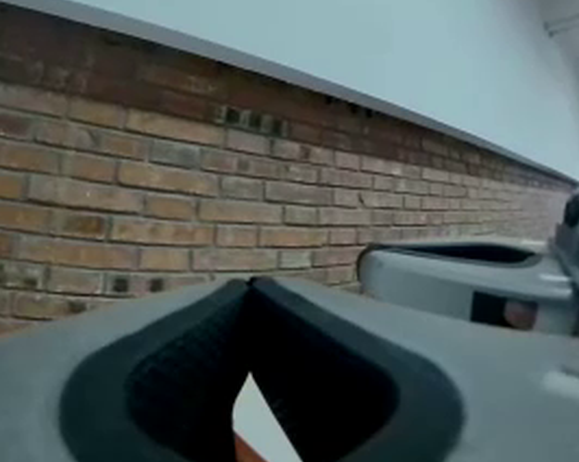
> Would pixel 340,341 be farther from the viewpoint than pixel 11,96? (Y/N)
N
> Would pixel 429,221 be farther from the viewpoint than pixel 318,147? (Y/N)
Y
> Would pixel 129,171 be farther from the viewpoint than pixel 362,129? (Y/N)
N
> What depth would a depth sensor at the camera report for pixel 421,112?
about 1011 millimetres
